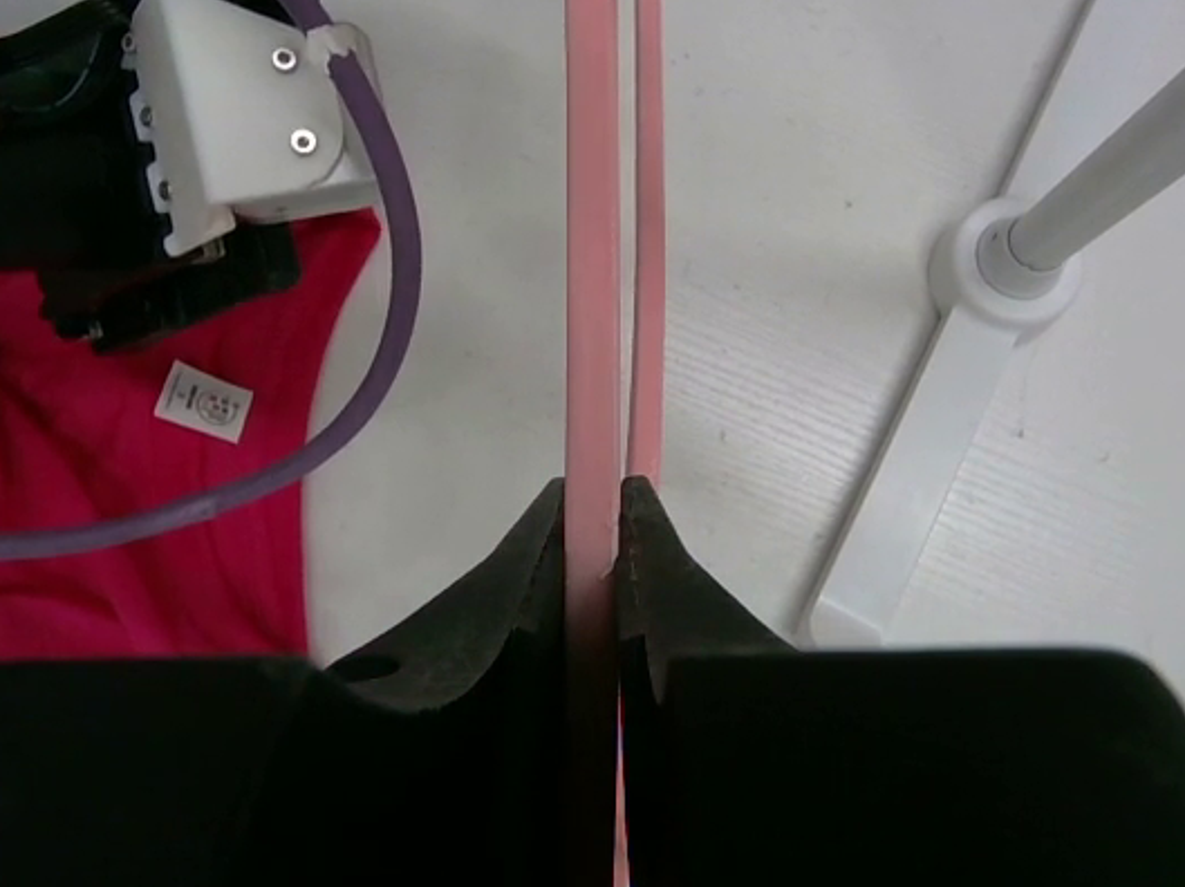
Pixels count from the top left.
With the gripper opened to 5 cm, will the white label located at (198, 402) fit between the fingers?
yep
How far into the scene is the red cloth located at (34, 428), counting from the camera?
34.5 cm
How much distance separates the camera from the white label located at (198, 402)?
35.8 cm
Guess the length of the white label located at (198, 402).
3.4 cm
